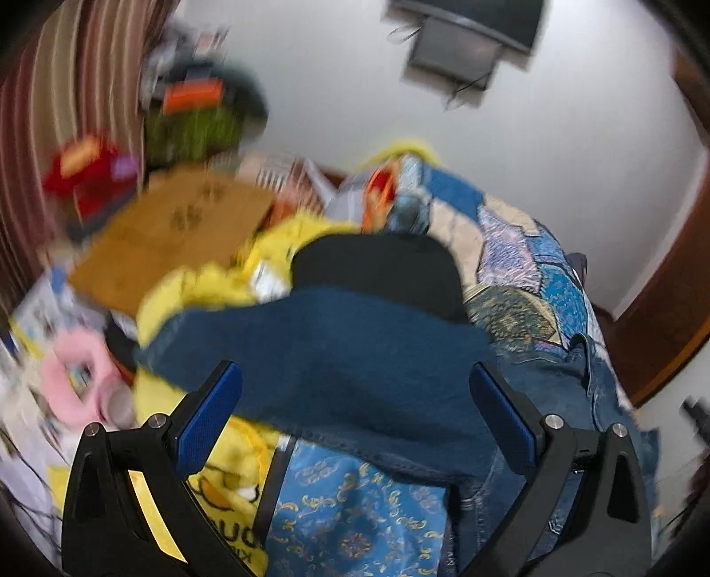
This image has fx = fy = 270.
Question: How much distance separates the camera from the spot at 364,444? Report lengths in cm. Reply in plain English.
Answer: The depth of the spot at 364,444 is 22.1cm.

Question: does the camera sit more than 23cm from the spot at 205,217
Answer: Yes

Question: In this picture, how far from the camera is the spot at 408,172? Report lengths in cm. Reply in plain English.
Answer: The spot at 408,172 lies at roughly 56.7cm from the camera.

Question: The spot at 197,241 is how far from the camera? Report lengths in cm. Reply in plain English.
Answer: From where the picture was taken, the spot at 197,241 is about 45.7cm away.

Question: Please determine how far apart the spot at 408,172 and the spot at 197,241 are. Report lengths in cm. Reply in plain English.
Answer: The segment joining the spot at 408,172 and the spot at 197,241 has a length of 46.9cm.

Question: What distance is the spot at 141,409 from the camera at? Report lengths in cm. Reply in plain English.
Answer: The camera's distance to the spot at 141,409 comes out to 19.9cm.

